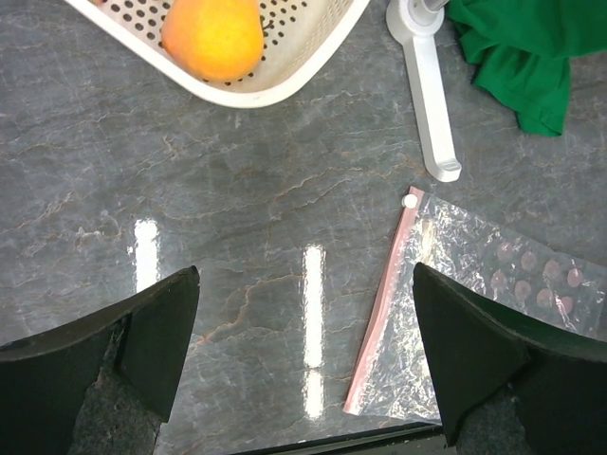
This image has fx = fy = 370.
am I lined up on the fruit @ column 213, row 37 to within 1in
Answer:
nope
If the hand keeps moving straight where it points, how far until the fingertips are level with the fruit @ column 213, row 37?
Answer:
Estimated 21.7cm.
